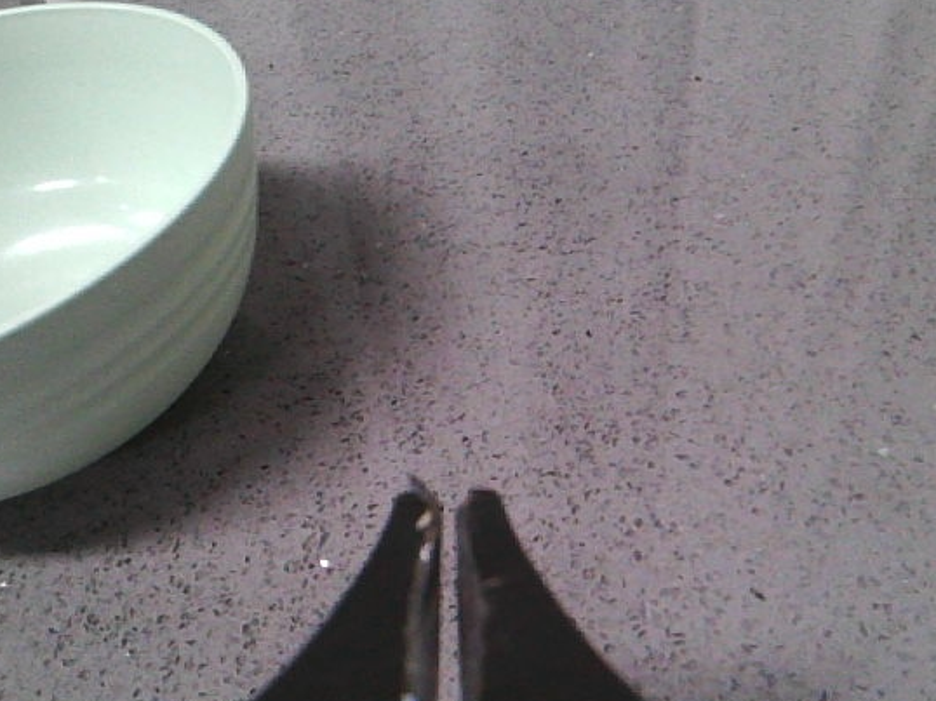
Along where the gripper points, the separation between its tips and the green bowl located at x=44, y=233 is 23.4 centimetres.
